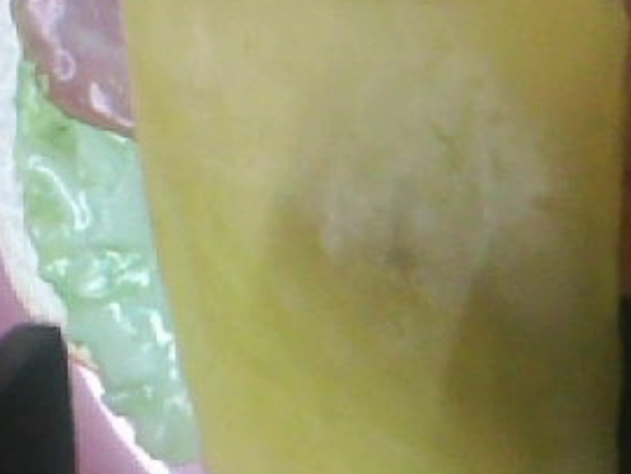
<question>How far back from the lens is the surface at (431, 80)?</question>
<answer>111 millimetres</answer>
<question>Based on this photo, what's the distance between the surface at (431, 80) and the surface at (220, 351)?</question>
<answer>48 millimetres</answer>
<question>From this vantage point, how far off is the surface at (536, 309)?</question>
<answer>112 millimetres</answer>
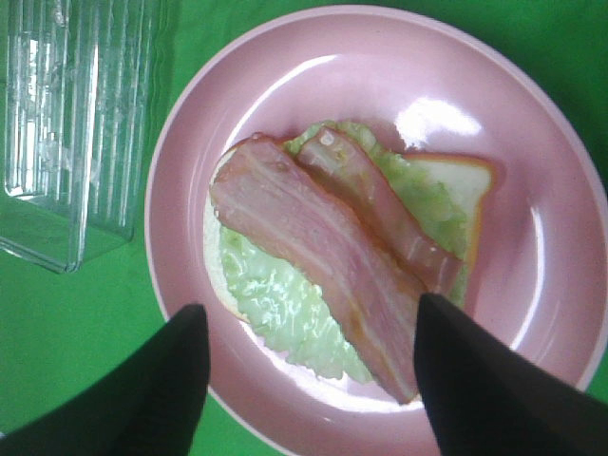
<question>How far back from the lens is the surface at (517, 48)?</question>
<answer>190 millimetres</answer>
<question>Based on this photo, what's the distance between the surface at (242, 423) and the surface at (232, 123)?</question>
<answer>148 millimetres</answer>
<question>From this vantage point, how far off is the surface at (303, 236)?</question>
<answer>197 millimetres</answer>
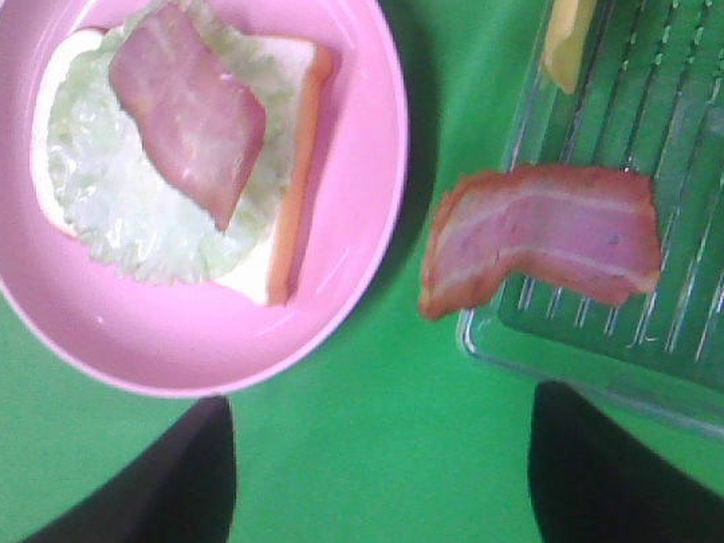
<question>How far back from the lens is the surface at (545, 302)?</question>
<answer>263 millimetres</answer>
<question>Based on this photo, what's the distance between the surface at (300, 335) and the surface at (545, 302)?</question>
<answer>99 millimetres</answer>
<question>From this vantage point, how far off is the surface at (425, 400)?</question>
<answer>281 millimetres</answer>
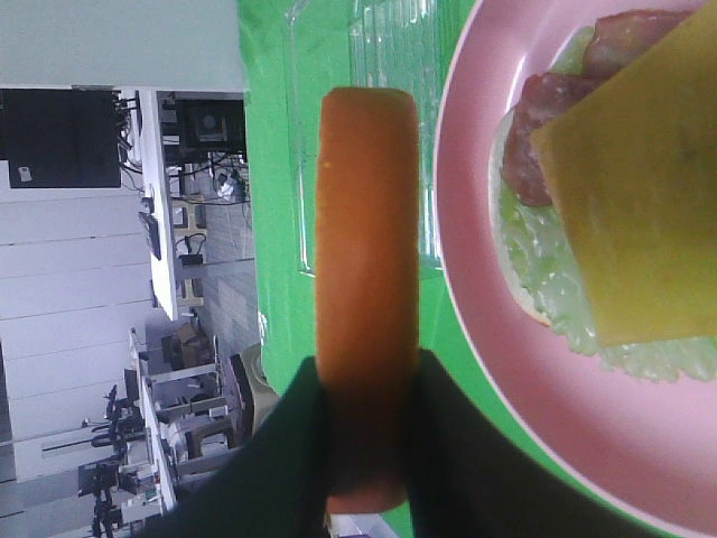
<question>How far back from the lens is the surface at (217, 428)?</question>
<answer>2688 millimetres</answer>
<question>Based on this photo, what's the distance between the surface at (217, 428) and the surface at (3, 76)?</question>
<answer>2367 millimetres</answer>
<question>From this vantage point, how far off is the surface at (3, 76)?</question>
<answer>581 millimetres</answer>
